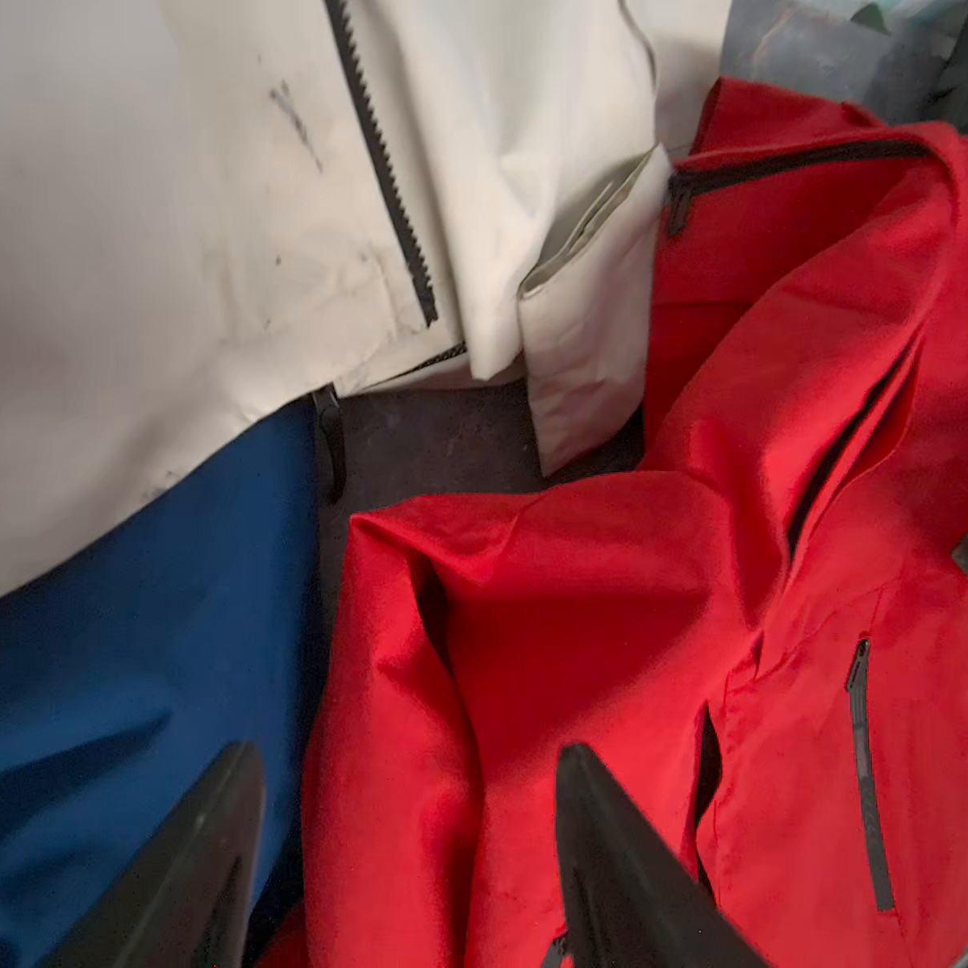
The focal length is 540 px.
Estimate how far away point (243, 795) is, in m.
0.088
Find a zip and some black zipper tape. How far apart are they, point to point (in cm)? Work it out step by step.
Zip: pixel (862, 647), depth ≈ 35.2 cm
Black zipper tape: pixel (690, 183), depth ≈ 25.1 cm
Offset across the image ≈ 28.5 cm
Depth offset = 35.2 - 25.1 = 10.1 cm
Total distance = √(offset across the image² + depth offset²) = √(28.5² + 10.1²) = 30.2 cm
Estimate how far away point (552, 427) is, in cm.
25.9
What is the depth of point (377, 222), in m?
0.188
